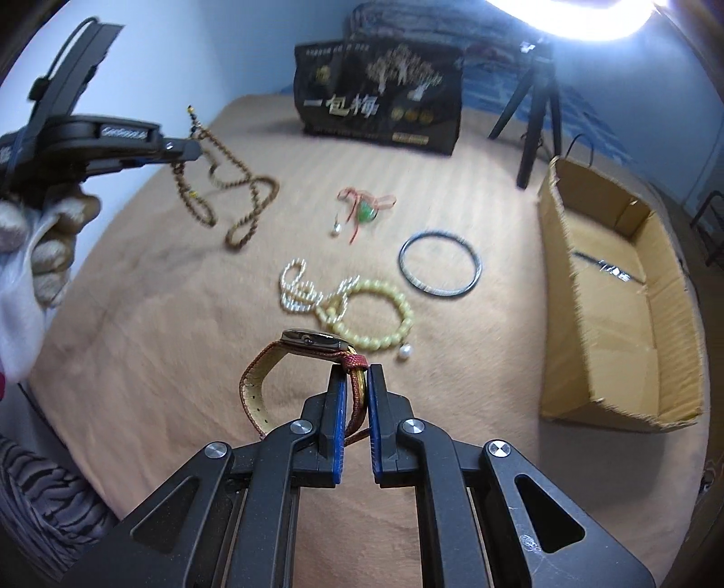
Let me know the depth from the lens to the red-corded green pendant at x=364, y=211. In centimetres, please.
26.6 centimetres
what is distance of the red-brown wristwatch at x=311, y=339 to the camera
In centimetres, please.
11.3 centimetres
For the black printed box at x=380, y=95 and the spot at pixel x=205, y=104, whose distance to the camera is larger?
The spot at pixel x=205, y=104
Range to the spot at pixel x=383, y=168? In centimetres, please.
30.6 centimetres
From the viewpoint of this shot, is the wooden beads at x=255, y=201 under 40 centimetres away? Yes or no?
Yes
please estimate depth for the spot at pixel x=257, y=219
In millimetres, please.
279 millimetres
